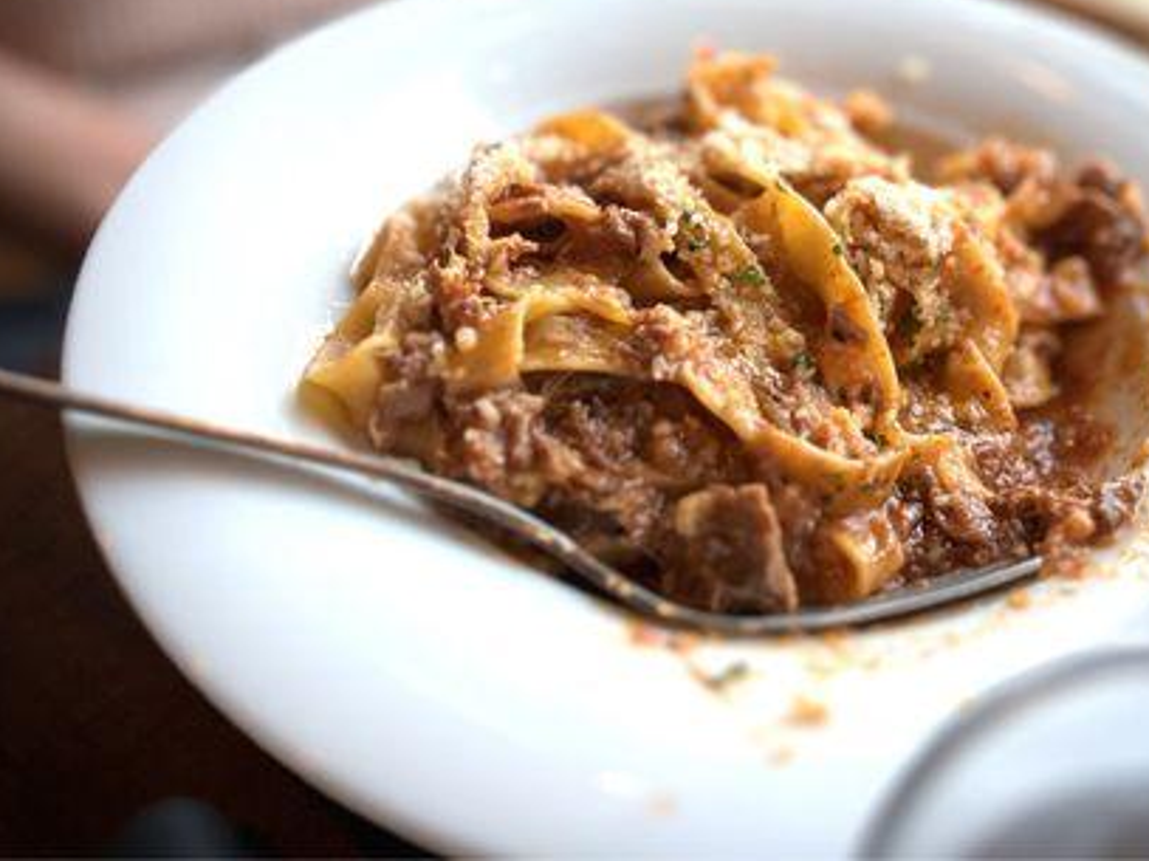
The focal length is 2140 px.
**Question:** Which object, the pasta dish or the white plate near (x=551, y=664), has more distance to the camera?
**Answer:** the pasta dish

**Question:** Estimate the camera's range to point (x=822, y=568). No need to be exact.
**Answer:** 421 mm

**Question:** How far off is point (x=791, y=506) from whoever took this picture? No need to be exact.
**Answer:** 420 mm

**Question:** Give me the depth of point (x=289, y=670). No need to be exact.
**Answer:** 354 mm

